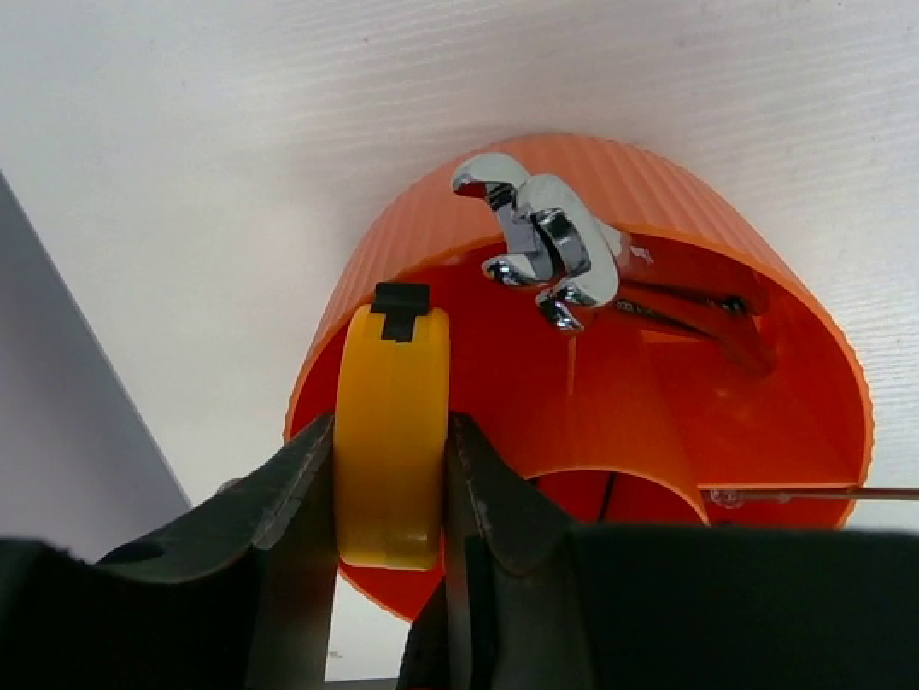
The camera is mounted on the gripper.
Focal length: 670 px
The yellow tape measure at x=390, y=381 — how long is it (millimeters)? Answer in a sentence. The actual length of the yellow tape measure at x=390, y=381 is close to 56 mm.
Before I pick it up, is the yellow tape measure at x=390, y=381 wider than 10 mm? Yes
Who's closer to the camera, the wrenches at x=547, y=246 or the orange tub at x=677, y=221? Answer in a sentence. Comparing the wrenches at x=547, y=246 and the orange tub at x=677, y=221, the smaller distance from the camera belongs to the wrenches.
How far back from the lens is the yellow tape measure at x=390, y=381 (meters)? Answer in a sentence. The yellow tape measure at x=390, y=381 lies at roughly 0.127 m from the camera.
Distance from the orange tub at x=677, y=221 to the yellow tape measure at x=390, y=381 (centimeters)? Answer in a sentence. The straight-line distance between the yellow tape measure at x=390, y=381 and the orange tub at x=677, y=221 is 6.9 cm.
